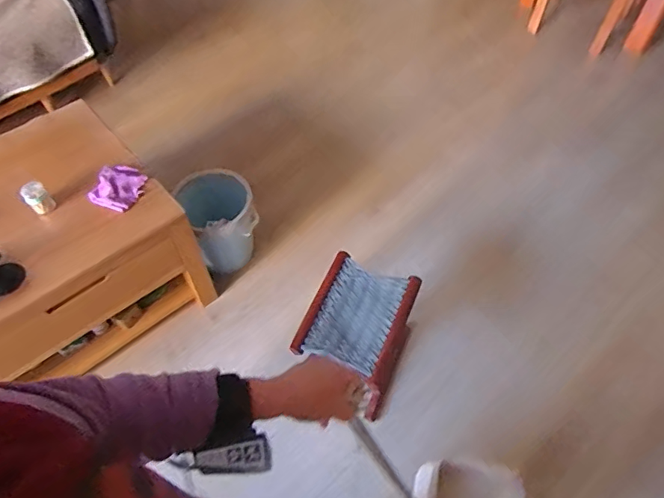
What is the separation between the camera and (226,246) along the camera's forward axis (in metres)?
1.512

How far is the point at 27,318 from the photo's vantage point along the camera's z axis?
112.9 centimetres

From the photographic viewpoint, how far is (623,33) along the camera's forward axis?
89.08 inches

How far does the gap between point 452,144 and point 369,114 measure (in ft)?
1.265

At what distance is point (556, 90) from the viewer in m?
2.197

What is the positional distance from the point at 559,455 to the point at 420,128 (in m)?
1.316

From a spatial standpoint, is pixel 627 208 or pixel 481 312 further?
pixel 627 208

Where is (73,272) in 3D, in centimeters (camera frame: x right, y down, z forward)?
(-60.2, 5.5, 114.8)

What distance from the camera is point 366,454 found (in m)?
1.310

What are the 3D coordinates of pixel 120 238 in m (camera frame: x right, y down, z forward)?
(-0.517, -0.025, 1.203)

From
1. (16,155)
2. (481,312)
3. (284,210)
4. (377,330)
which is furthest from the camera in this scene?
(284,210)

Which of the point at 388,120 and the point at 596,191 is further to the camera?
the point at 388,120

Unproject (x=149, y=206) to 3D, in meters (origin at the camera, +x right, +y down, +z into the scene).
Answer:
(-0.467, -0.110, 1.260)

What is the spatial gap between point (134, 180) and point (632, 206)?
1.754m

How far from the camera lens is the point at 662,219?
6.059 feet

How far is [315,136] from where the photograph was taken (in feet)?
6.778

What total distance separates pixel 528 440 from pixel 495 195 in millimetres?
882

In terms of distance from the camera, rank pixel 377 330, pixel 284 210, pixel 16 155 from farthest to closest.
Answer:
pixel 284 210, pixel 16 155, pixel 377 330

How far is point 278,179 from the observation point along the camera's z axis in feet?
6.353

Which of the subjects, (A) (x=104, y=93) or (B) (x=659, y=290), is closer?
(B) (x=659, y=290)

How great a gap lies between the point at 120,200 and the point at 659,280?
5.761 feet

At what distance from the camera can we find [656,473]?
4.144ft

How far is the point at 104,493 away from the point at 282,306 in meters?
1.282
